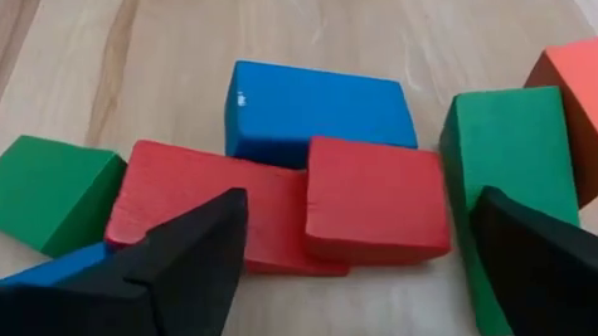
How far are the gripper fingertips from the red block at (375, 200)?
0.005 metres
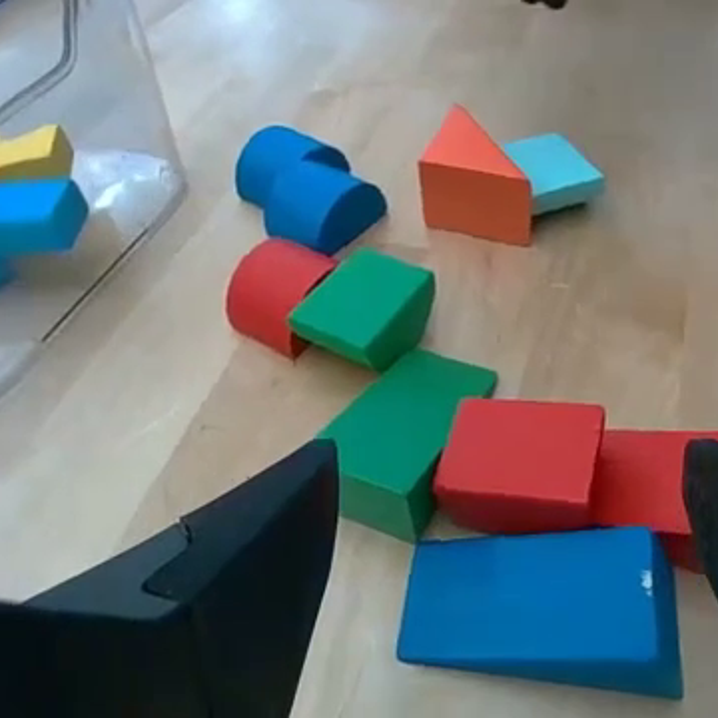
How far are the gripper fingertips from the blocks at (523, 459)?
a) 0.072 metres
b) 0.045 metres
b)
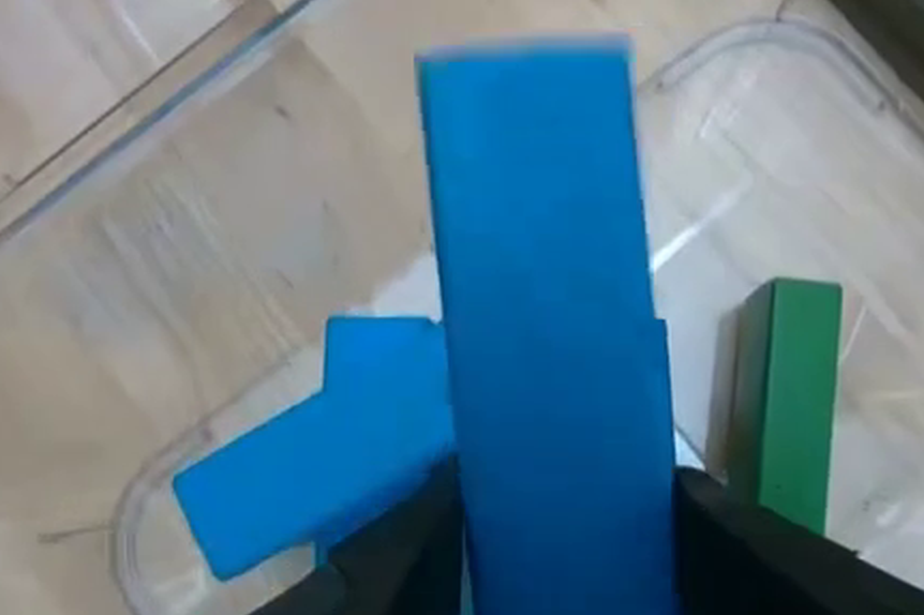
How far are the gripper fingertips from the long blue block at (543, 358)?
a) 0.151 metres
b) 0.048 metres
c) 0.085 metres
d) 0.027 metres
d)
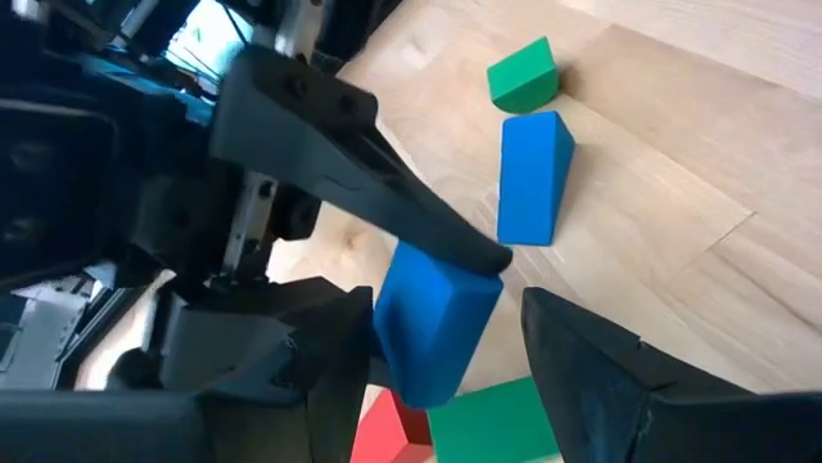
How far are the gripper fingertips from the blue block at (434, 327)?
0.015 metres
